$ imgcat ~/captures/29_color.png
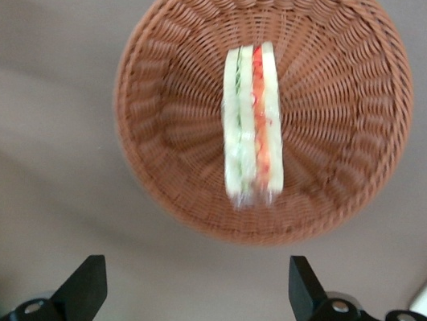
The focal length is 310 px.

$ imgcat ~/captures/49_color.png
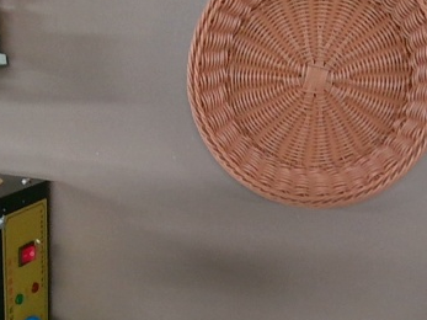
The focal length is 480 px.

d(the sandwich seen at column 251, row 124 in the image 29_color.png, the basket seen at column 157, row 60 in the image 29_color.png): 13.4 centimetres
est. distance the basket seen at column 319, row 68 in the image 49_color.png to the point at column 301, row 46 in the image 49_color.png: 3.4 centimetres
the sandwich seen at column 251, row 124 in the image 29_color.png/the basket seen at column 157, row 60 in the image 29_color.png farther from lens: The basket
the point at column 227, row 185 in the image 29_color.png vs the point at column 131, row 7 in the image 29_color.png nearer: The point at column 227, row 185 in the image 29_color.png
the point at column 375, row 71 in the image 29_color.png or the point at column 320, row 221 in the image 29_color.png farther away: The point at column 320, row 221 in the image 29_color.png
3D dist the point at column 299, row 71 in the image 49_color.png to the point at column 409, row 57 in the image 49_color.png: 12.9 centimetres
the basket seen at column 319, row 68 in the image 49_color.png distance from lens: 57.0 centimetres
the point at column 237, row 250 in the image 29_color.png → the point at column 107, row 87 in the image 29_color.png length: 27.4 centimetres
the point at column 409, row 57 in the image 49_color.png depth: 54.4 centimetres
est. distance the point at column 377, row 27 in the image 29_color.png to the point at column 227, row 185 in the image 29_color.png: 18.9 centimetres
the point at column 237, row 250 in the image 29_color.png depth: 43.7 centimetres
